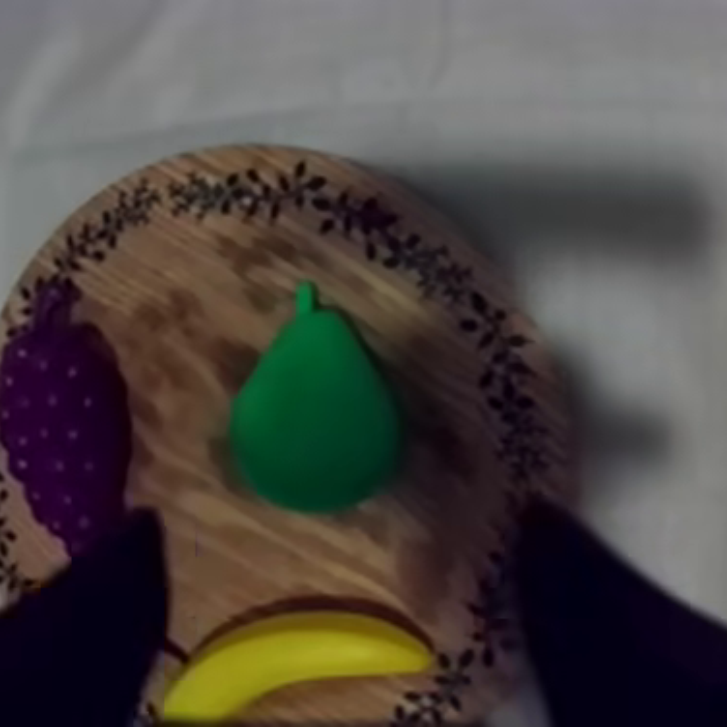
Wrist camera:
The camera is 31 centimetres above the work surface.
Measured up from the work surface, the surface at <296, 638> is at 3 centimetres.
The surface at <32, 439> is 5 centimetres above the work surface.
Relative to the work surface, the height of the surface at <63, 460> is 4 centimetres.
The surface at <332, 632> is 3 centimetres above the work surface.
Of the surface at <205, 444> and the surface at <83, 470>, the surface at <205, 444> is lower.
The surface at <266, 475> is 5 centimetres above the work surface.
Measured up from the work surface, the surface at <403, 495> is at 0 centimetres.
